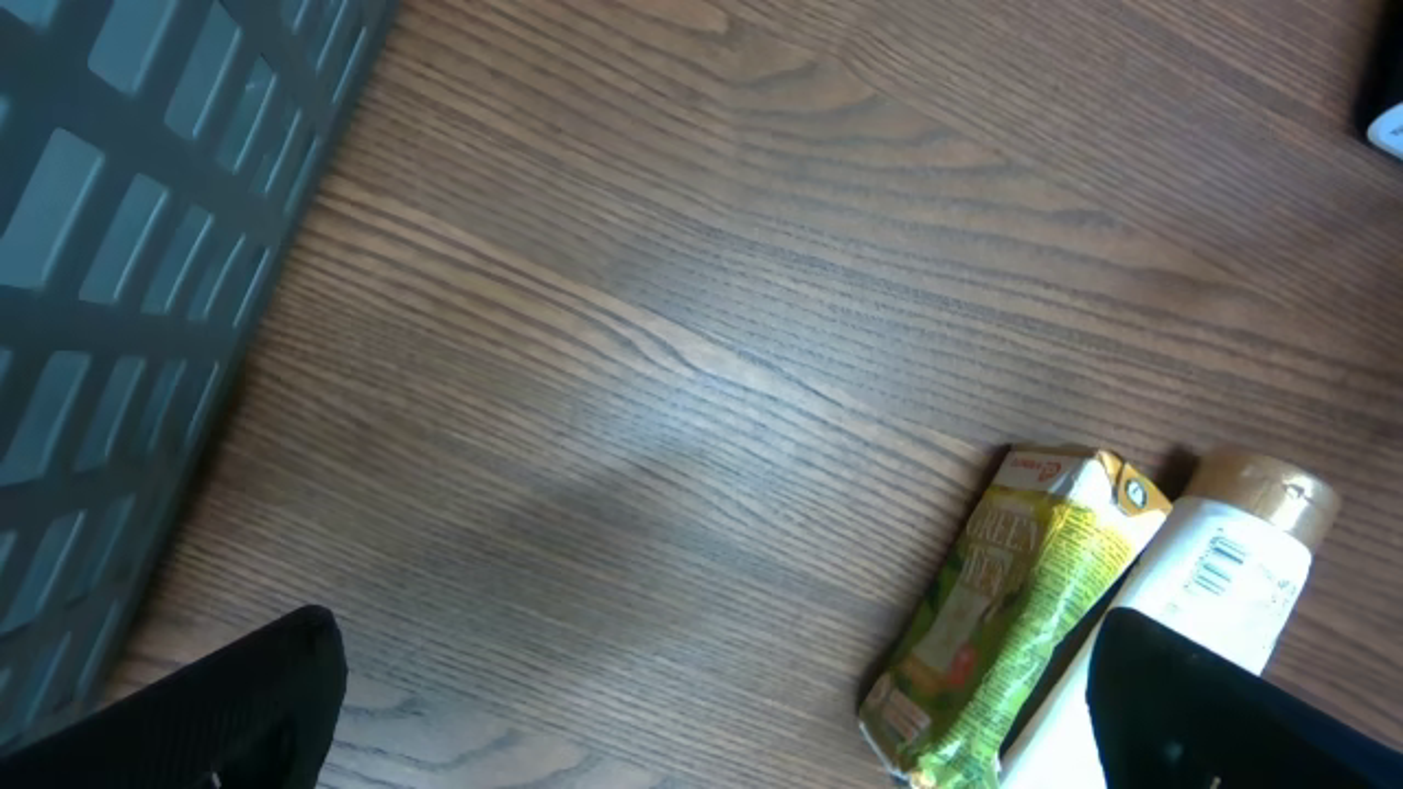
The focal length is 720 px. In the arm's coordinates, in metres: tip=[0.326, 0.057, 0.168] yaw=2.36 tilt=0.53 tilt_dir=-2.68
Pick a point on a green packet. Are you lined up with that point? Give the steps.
Green packet: at (1068, 513)
Spot straight below the gripper: (616, 505)
Error right in the picture ≈ 0.151 m
Error up in the picture ≈ 0.001 m
Picture right, in the arm's axes = (cos(yaw), sin(yaw)) = (cos(2.36), sin(2.36)) = (-0.710, 0.704)
Picture up, in the arm's axes = (-sin(yaw), cos(yaw)) = (-0.704, -0.710)
Move = error right × picture right + error up × picture up = 0.151 × (-0.710, 0.704) + 0.001 × (-0.704, -0.710) = (-0.108, 0.106) m
Goal = tip + move = (0.326, 0.057) + (-0.108, 0.106) = (0.218, 0.163) m
Distance to move = √((-0.108)² + 0.106²) = 0.151 m
Lined up (within 0.02 m)? 0.151 ≥ 0.02, so no
